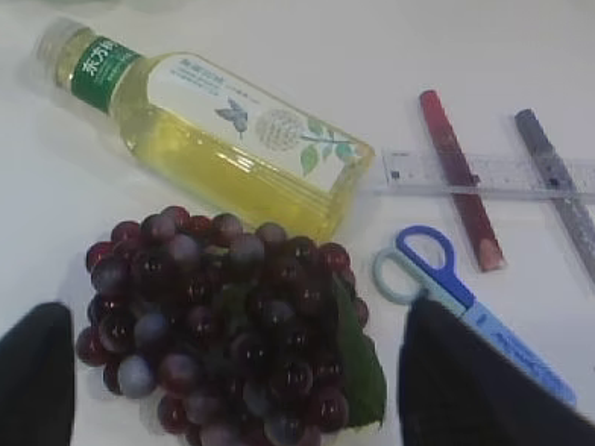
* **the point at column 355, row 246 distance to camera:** 17.4 in.
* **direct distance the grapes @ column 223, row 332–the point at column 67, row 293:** 3.9 in.
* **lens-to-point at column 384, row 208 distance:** 18.1 in.
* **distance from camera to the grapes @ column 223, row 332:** 13.7 in.
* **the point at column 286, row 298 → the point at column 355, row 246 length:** 3.6 in.
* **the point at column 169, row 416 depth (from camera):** 13.4 in.
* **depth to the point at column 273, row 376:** 12.7 in.
